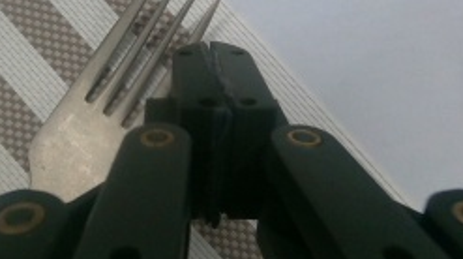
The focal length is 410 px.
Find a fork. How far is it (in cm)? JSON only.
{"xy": [79, 137], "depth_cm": 10.6}
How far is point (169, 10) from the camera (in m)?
0.112
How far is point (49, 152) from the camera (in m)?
0.105
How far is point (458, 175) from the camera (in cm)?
11.1
